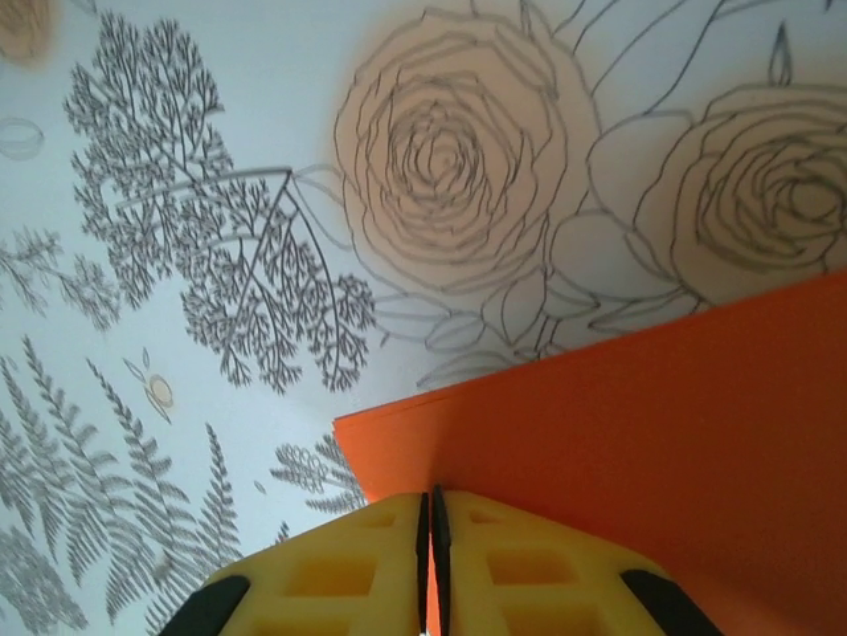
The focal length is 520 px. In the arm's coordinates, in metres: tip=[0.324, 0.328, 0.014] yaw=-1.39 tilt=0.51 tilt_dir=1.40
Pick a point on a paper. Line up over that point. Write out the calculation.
Paper: at (637, 411)
Going straight down, the gripper lands at: (435, 512)
Gap right in the picture ≈ 0.032 m
Gap up in the picture ≈ 0.027 m
Picture right, in the arm's axes = (cos(yaw), sin(yaw)) = (cos(-1.39), sin(-1.39)) = (0.180, -0.984)
Picture up, in the arm's axes = (-sin(yaw), cos(yaw)) = (0.984, 0.180)
Move = gap right × picture right + gap up × picture up = 0.032 × (0.180, -0.984) + 0.027 × (0.984, 0.180) = (0.032, -0.027) m
New position = tip + move = (0.324, 0.328) + (0.032, -0.027) = (0.356, 0.301) m
Length of the move = √(0.032² + (-0.027)²) = 0.042 m
Lined up already (within 0.02 m)? 0.042 ≥ 0.02, so no
